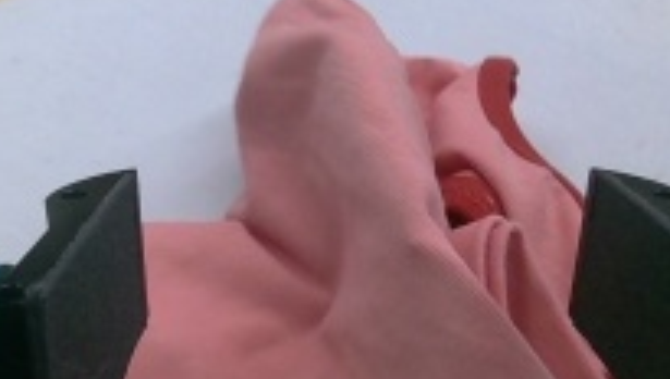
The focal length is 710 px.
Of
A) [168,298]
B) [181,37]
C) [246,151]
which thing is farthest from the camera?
[181,37]

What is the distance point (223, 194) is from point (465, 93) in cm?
8.4

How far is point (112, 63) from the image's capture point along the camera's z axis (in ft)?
0.936

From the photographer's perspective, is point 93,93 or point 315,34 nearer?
point 315,34

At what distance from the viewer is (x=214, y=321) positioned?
16.6 centimetres

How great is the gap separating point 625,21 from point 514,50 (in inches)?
2.40

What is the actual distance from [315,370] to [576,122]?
16.0cm

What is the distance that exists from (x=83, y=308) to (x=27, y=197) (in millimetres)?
165

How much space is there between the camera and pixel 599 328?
0.327 feet

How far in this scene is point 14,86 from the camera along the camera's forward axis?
27.2 centimetres

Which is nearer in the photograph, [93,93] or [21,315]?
[21,315]

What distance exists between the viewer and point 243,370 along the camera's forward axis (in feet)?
0.518

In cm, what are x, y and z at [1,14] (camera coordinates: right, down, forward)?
(-14.9, -7.8, 31.1)

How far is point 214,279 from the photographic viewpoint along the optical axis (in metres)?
0.174

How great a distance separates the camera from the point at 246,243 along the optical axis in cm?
18.0

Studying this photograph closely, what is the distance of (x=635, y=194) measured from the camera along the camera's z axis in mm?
97

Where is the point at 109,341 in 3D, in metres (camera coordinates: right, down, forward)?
(-0.028, 0.019, 0.086)

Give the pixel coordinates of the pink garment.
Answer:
[341, 295]
